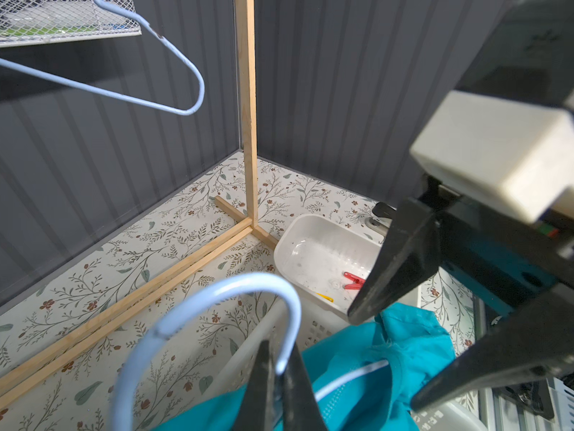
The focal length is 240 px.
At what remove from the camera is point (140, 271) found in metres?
0.459

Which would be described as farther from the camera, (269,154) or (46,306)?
(269,154)

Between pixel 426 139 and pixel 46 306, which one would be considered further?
pixel 46 306

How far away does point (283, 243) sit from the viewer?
442mm

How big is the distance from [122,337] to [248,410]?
16.64 inches

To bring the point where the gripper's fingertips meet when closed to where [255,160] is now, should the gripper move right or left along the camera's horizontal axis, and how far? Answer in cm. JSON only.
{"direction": "left", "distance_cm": 5.4}

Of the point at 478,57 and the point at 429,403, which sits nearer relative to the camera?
the point at 478,57

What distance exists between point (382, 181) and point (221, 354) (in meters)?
0.596

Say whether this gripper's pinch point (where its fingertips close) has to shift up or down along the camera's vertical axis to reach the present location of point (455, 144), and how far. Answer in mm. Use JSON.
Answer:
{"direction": "up", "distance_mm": 71}

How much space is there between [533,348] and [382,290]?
6.9 cm

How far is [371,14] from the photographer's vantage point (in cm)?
53.0

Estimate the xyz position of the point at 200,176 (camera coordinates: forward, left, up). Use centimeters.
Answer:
(71.0, 25.9, 10.9)

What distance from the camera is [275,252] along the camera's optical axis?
0.410 metres

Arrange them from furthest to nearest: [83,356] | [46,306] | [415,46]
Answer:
[415,46]
[46,306]
[83,356]

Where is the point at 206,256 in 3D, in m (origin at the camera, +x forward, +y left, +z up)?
(0.476, 0.162, -0.077)

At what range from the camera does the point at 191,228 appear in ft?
1.819

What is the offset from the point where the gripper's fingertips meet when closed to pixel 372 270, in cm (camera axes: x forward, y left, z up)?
(5.5, -5.6, 1.9)

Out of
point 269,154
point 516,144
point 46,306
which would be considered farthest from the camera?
point 269,154

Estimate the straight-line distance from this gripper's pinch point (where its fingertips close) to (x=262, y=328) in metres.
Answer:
0.223

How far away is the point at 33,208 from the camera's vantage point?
0.401m

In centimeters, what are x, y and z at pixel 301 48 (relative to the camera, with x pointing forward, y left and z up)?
(63.9, -3.8, 41.2)

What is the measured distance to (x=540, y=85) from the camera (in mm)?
63

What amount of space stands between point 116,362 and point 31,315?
17.9 centimetres

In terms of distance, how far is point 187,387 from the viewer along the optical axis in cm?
33.7

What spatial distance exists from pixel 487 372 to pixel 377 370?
100mm

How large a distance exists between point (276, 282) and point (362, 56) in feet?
2.165

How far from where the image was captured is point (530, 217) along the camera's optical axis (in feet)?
0.240
